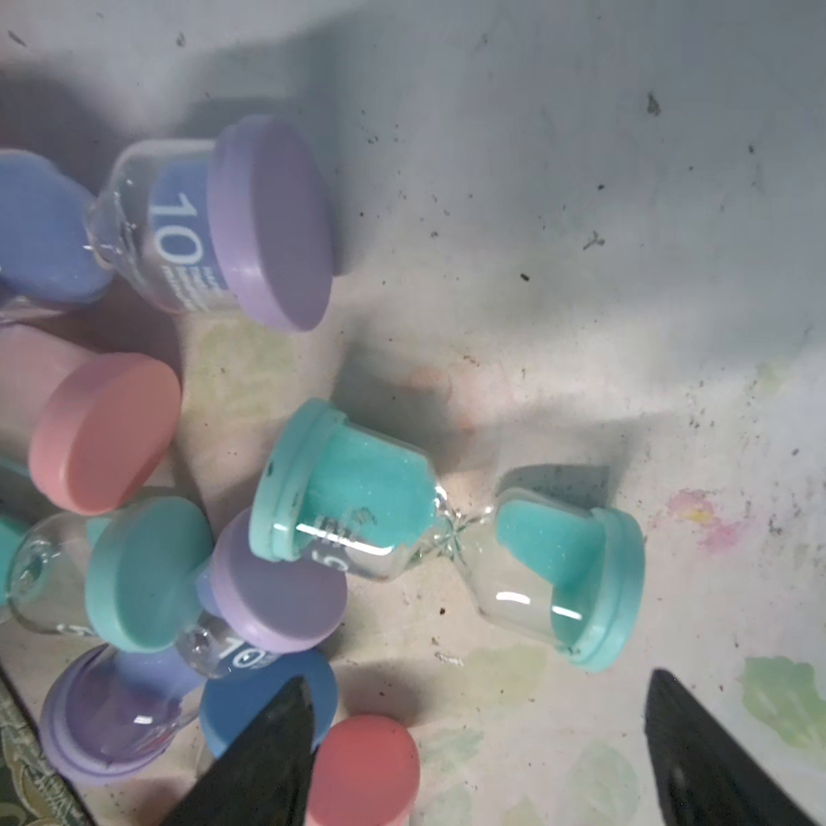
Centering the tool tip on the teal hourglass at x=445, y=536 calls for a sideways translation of 0.8 cm to the left.
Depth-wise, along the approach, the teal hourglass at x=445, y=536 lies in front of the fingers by 6.7 cm.
